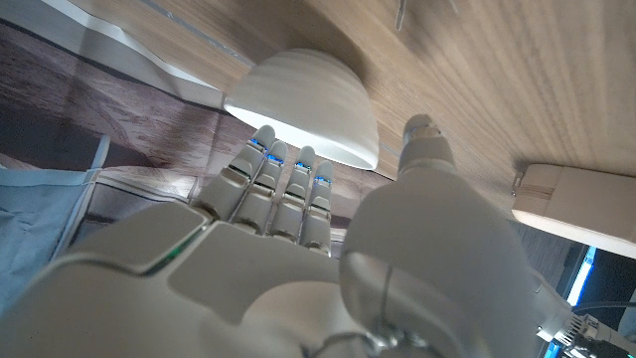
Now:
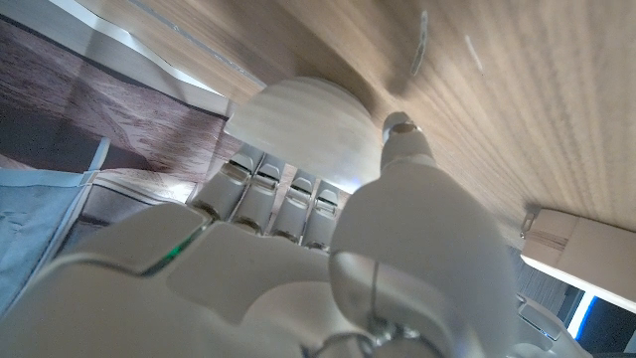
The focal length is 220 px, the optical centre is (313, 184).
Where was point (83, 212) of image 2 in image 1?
[89, 210]
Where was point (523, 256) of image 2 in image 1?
[514, 210]
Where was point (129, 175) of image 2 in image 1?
[130, 172]
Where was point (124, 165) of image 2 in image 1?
[125, 163]
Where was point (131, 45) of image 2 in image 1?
[124, 41]
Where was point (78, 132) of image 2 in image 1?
[78, 131]
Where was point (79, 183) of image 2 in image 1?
[82, 181]
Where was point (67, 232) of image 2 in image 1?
[74, 231]
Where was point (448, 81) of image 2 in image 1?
[430, 31]
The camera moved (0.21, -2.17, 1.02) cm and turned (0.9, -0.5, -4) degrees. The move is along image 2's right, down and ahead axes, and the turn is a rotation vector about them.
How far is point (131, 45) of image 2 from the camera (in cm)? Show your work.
Same point in image 1: (124, 41)
Lens distortion: small, but non-square pixels can throw off triangulation
Estimated depth ≈ 32.3 cm
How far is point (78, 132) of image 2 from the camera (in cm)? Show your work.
Same point in image 1: (78, 131)
Lens distortion: small
Without the rotation = (78, 131) rotated by (-0.9, 0.5, 4) degrees = (87, 119)
Parallax in y = 119 - 132 = -13 px
Pixels from centre = 119 - 184 = -65 px
Depth = (focal length * move down - pixels from centre * move ahead) / parallax = (220 * (-2.17) - (-65) * 1.02) / (-13) = (-477.4 - (-66.3)) / (-13) = -411.1 / (-13) = 31.6 cm
